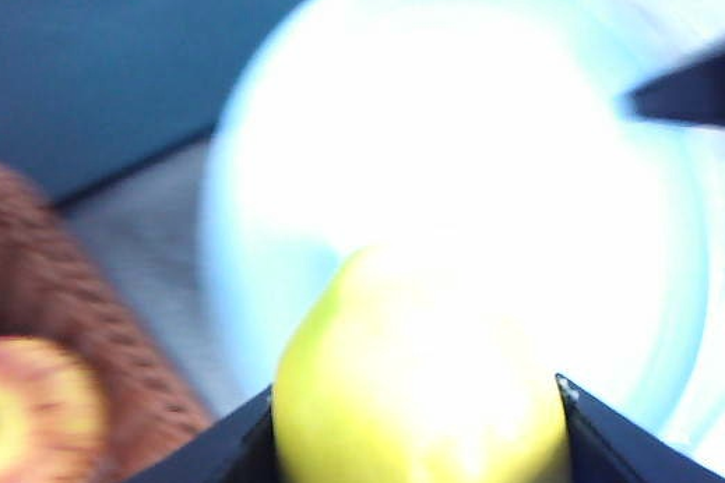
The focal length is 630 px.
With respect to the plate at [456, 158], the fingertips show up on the left side of the frame.
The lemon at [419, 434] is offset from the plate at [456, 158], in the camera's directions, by 0.5 in to the left, 2.5 in down and 5.5 in back.
